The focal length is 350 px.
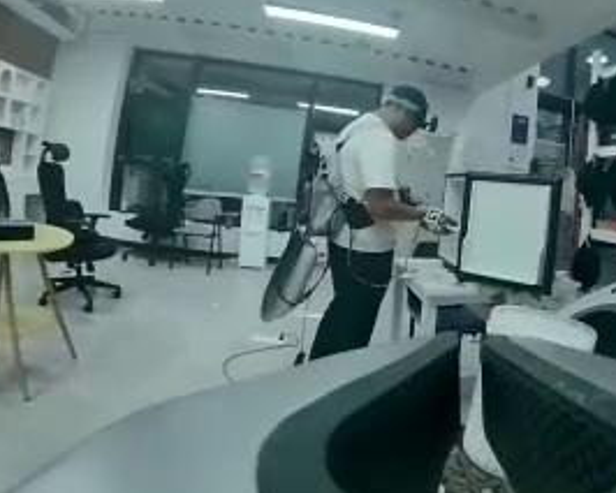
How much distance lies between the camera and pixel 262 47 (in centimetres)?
425.3

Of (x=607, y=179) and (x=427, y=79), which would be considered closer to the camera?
(x=607, y=179)

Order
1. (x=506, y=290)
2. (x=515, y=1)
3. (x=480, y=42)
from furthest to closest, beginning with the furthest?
(x=480, y=42) → (x=515, y=1) → (x=506, y=290)

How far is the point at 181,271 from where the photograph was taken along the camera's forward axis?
400.1 centimetres

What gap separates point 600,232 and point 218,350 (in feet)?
7.657

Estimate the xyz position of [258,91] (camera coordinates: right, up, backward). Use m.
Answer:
(-0.747, 1.953, -4.529)

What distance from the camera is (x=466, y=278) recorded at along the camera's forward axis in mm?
1317

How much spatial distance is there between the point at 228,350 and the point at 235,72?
3.552 m

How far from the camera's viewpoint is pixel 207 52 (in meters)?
4.344

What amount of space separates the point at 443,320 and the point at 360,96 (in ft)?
11.687

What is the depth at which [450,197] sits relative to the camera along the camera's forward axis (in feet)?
5.451

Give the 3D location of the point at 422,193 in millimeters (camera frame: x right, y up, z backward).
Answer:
(1315, 612, -3985)

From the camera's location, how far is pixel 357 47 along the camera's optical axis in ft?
13.122

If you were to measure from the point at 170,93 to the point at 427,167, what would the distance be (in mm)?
3463

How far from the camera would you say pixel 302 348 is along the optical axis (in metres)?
2.473

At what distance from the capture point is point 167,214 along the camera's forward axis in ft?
13.765

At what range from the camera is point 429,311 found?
1346 mm

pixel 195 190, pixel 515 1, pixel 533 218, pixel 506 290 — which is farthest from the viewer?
pixel 195 190

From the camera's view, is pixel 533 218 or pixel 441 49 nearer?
pixel 533 218

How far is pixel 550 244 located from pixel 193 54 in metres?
4.839

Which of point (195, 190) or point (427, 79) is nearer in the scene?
point (427, 79)

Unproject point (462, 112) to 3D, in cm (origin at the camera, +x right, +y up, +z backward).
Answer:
(198.3, 181.4, -417.8)

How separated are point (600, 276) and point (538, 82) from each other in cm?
429.2
